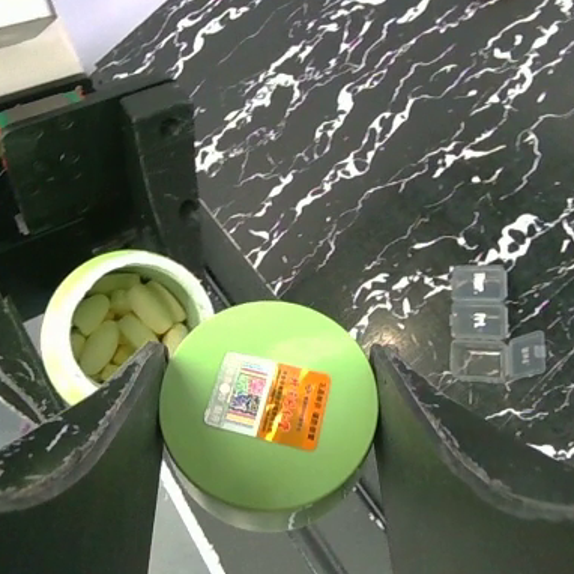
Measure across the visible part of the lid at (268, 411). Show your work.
Physical span ~ 4.6 cm
Endpoints: (256, 512), (281, 303)
Apparent span = sqrt((281 - 256)**2 + (512 - 303)**2) = 210 px
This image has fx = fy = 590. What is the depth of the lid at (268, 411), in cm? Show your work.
Depth = focal length * physical span / apparent span = 590 * 4.6 / 210 = 12.9 cm
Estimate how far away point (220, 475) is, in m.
0.120
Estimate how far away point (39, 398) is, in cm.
18.5
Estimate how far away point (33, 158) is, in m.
0.187
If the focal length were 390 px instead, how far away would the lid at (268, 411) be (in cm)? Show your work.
Depth = focal length * physical span / apparent span = 390 * 4.6 / 210 = 8.5 cm
